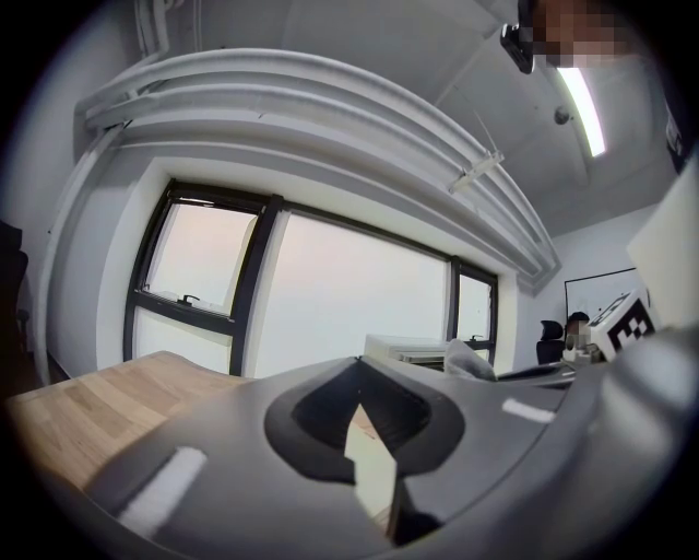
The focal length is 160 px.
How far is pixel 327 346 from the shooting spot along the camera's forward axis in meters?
1.035

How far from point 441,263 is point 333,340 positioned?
48.64 inches

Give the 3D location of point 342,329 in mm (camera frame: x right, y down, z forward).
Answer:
(-70, 349, 1085)

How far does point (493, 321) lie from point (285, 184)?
8.224ft

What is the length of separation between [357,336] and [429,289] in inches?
30.57

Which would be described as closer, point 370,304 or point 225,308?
point 225,308

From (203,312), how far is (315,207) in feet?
3.292

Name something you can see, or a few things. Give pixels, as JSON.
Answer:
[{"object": "board", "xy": [369, 470]}]

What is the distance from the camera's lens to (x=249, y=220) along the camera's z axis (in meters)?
0.983

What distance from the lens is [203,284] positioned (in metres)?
0.855

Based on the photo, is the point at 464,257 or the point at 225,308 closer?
the point at 225,308

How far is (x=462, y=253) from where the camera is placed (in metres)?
1.403

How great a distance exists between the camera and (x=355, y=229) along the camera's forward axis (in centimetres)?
121.1

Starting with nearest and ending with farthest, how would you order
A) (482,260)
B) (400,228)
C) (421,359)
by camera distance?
(421,359) → (400,228) → (482,260)

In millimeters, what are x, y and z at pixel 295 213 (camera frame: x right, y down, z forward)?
(-413, -467, 1106)

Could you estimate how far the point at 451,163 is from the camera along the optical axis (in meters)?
0.781

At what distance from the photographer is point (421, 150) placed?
73.6 cm

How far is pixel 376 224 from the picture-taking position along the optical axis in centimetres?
122.6
